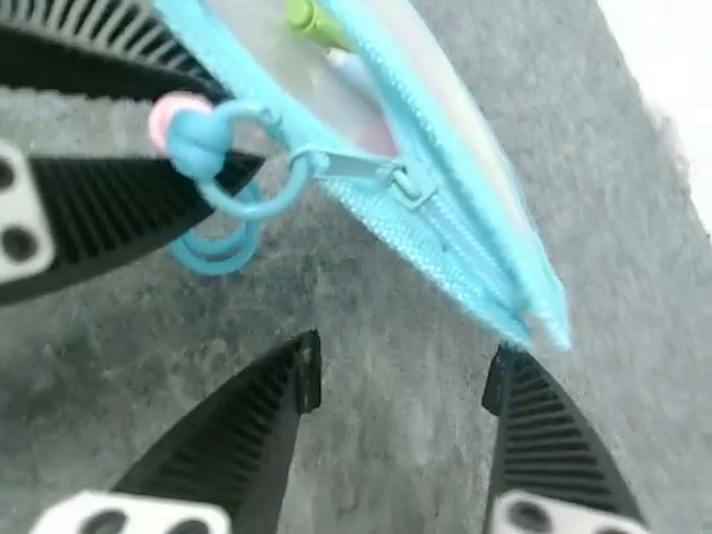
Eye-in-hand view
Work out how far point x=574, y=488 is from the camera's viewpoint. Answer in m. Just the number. 0.079
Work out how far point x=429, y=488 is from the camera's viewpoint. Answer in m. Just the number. 0.237
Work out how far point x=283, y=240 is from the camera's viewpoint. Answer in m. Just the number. 0.234
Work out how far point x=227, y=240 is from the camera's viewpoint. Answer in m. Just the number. 0.213
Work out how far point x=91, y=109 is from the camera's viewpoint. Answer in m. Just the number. 0.215
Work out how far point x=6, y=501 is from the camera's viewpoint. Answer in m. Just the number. 0.175
